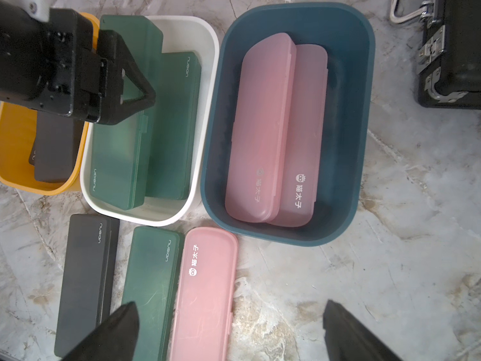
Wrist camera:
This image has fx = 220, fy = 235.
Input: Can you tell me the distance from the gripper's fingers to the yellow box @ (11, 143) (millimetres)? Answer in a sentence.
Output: The distance from the fingertips to the yellow box @ (11, 143) is 435 millimetres.
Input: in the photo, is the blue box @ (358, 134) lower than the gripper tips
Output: No.
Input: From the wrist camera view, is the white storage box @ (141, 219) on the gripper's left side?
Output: yes
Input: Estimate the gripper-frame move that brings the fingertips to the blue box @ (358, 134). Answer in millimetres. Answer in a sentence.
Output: The TCP reaches the blue box @ (358, 134) after a tool-frame translation of 126 millimetres to the right, 40 millimetres up and 158 millimetres forward.
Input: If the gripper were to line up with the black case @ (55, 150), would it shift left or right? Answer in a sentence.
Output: For alignment with the black case @ (55, 150), the direction of travel is left.
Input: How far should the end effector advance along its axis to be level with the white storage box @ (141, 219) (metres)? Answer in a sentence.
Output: Along the tool axis, the white storage box @ (141, 219) sits beyond the tool tip by 0.157 metres.
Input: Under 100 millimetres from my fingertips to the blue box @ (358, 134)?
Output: no
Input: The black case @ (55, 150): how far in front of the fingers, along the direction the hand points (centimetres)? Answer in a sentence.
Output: Only counting the approach direction, the black case @ (55, 150) is forward of the fingertip plane by 23.7 centimetres.
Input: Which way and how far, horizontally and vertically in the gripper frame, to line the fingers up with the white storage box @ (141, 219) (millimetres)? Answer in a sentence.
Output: The sideways and vertical offset from the gripper's axis to the white storage box @ (141, 219) is 110 millimetres to the left and 56 millimetres down.
